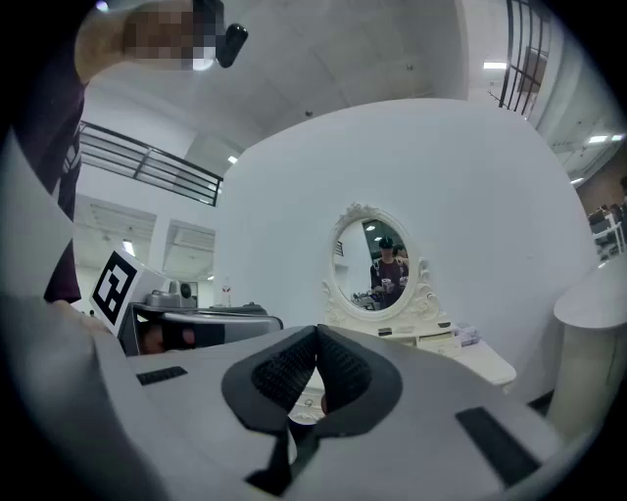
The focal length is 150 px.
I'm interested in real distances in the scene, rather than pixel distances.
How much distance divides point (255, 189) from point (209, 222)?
4.372 ft

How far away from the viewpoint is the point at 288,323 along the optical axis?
1090mm

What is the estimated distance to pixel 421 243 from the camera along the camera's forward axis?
69.0 cm

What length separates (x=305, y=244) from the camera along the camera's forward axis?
3.670 ft

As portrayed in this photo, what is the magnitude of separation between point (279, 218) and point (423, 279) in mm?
1218

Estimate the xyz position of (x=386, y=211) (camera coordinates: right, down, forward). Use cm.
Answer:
(41.3, -24.9, 81.5)

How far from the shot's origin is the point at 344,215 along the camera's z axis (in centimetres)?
93.6

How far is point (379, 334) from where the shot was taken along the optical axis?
0.63 metres

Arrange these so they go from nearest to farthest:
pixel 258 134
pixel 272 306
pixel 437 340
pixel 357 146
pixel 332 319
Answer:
1. pixel 437 340
2. pixel 332 319
3. pixel 357 146
4. pixel 272 306
5. pixel 258 134

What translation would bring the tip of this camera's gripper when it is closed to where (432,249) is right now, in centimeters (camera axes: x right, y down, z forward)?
(60.8, -7.7, 55.1)

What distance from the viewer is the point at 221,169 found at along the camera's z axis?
272.4 cm

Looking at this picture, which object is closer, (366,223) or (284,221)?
(366,223)

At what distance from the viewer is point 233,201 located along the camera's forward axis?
2.06 m

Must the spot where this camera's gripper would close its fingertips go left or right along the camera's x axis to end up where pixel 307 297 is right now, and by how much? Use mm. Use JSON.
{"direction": "left", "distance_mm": 63}

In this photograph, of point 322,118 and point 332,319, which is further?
point 322,118

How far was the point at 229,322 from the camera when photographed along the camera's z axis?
0.343 feet

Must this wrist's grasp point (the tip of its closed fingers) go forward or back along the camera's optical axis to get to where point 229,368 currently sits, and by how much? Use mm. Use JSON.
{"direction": "back", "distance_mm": 60}

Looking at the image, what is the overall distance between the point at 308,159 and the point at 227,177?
220.0 centimetres

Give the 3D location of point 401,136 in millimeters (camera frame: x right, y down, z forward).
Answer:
(611, -852, 821)

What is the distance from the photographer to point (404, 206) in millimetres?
764

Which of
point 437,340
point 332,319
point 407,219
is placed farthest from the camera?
point 332,319

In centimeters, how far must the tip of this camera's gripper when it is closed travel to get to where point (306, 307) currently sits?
97.5

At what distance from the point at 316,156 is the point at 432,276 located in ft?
4.30

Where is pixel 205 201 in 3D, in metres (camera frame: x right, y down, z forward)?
(-2.239, -1.058, 2.467)

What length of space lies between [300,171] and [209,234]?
7.391 ft

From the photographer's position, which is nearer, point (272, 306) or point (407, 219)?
point (407, 219)

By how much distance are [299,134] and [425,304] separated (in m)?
2.00
